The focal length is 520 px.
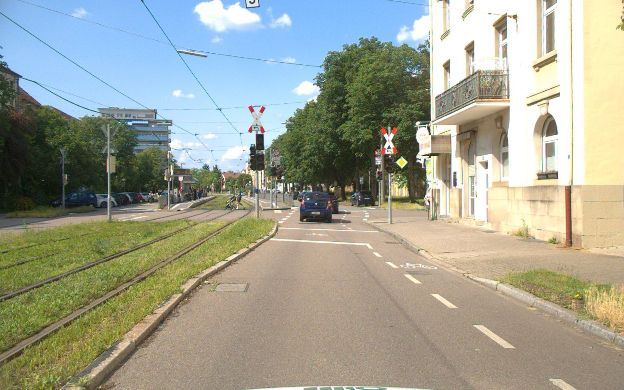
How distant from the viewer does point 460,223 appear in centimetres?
2213

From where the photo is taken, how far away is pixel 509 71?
18.0 metres

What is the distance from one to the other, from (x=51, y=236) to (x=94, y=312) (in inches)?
475

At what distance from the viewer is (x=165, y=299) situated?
6872mm

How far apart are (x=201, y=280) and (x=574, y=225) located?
33.2 ft

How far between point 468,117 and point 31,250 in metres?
15.9

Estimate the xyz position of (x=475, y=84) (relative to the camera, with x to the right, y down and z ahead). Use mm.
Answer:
(5487, -3548, 18157)

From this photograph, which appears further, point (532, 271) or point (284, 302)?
point (532, 271)

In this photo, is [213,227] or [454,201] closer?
[213,227]

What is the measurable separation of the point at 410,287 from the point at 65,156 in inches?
1551

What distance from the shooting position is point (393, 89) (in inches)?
1738

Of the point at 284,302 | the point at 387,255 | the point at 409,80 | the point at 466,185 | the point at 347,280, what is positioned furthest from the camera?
the point at 409,80

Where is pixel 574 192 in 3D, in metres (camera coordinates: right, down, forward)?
(6.77, 0.03, 13.79)

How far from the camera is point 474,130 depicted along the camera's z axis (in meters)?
21.1

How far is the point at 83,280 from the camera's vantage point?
8682 mm

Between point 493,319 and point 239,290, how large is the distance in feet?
12.1

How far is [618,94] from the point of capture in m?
13.4

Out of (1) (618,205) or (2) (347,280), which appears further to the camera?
(1) (618,205)

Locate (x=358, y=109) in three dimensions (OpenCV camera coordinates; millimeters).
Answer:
(3562, -6803, 45536)

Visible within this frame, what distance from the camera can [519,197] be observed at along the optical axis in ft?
56.0

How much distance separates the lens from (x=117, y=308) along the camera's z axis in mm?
6465

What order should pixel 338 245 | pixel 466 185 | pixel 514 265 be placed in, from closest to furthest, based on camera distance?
pixel 514 265, pixel 338 245, pixel 466 185

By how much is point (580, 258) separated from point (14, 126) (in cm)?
4357
